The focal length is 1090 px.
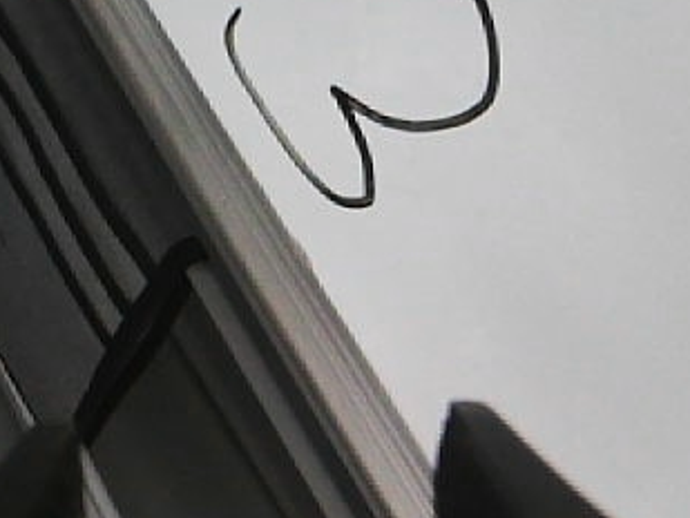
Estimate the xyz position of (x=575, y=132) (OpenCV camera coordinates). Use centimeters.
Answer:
(6.3, -3.5, 30.5)

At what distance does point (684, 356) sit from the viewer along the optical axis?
295 millimetres

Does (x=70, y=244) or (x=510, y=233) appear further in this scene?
(x=70, y=244)

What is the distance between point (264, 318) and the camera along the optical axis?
355 millimetres

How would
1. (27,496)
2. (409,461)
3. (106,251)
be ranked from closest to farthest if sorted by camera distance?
(27,496) < (409,461) < (106,251)

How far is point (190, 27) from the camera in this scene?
1.167 feet

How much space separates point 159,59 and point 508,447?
28.0 centimetres

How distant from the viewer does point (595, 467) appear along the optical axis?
0.30 m

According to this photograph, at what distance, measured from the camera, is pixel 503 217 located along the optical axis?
314mm

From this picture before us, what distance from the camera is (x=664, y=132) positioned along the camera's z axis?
29.6cm

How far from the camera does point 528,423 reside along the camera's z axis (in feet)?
1.03

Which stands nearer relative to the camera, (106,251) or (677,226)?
(677,226)

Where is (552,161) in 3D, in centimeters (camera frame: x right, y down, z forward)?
(5.8, -2.7, 30.8)

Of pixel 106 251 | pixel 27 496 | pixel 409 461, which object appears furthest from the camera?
pixel 106 251

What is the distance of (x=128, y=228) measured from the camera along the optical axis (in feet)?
1.58

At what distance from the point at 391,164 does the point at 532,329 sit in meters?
0.06

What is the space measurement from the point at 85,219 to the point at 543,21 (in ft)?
0.90

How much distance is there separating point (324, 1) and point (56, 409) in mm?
385

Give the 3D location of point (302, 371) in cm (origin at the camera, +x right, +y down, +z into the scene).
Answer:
(-1.3, 3.5, 34.2)

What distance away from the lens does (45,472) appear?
9.8 cm

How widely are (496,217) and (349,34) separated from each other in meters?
0.07
